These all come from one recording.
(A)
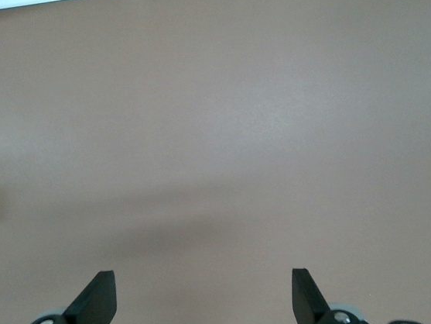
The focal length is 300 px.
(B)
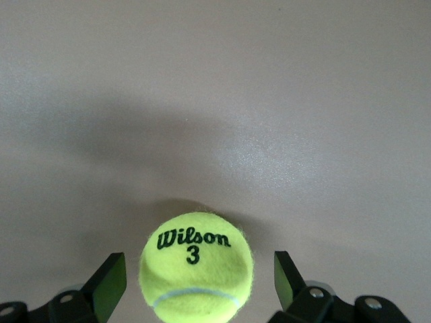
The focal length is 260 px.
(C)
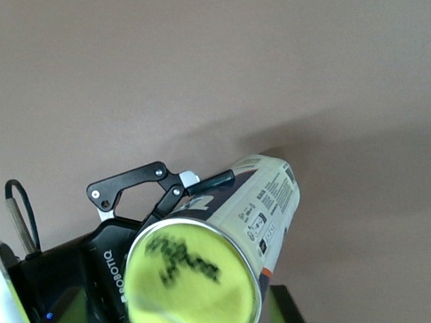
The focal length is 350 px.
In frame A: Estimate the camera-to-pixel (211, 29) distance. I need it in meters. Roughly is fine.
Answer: 0.61 m
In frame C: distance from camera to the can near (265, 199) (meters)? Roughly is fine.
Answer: 0.20 m
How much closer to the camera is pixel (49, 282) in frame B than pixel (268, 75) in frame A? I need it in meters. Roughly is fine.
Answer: 0.43 m
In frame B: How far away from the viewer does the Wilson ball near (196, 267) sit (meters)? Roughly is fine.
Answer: 0.13 m
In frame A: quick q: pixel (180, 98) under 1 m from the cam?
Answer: Yep
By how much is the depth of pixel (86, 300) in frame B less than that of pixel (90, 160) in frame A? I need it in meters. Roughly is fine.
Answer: 0.53 m
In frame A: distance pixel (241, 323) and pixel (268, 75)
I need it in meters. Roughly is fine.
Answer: 0.53 m
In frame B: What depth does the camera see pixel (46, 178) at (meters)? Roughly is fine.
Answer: 0.18 m
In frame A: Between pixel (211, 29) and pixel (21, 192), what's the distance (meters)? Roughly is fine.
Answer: 0.53 m
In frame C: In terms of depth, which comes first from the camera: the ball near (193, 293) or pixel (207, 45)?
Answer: The ball near (193, 293)
